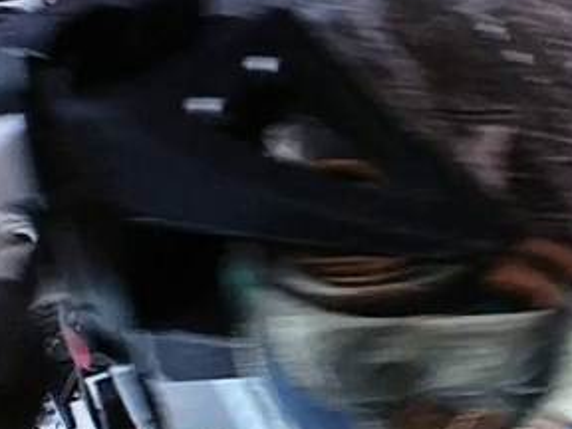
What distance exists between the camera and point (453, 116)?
14.8 centimetres

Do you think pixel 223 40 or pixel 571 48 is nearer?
pixel 571 48

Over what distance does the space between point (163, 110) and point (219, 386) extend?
270 millimetres

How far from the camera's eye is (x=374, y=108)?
0.490 ft

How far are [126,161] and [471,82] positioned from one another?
0.074 m

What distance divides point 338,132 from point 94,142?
54mm

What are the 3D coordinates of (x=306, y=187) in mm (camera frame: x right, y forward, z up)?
(4, 127, 5)

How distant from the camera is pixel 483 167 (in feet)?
0.473

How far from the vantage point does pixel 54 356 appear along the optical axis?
0.422 feet

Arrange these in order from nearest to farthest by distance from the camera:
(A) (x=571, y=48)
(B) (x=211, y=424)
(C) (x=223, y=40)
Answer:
1. (A) (x=571, y=48)
2. (C) (x=223, y=40)
3. (B) (x=211, y=424)

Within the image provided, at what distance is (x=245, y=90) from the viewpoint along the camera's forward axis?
0.145 metres

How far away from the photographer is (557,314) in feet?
0.387

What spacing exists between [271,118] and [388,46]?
0.035 metres

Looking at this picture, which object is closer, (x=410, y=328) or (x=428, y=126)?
(x=410, y=328)

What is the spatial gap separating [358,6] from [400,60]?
0.020m

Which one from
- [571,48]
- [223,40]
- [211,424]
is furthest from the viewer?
[211,424]

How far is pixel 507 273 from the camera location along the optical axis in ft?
0.417

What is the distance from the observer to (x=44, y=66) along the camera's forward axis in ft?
0.436

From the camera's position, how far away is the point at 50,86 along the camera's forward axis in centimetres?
13.3

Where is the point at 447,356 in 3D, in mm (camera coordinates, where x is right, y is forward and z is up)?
(28, 118, -26)

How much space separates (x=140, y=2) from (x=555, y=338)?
10.9 cm

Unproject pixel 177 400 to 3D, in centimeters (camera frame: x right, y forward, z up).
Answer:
(-8.1, 48.3, -13.5)
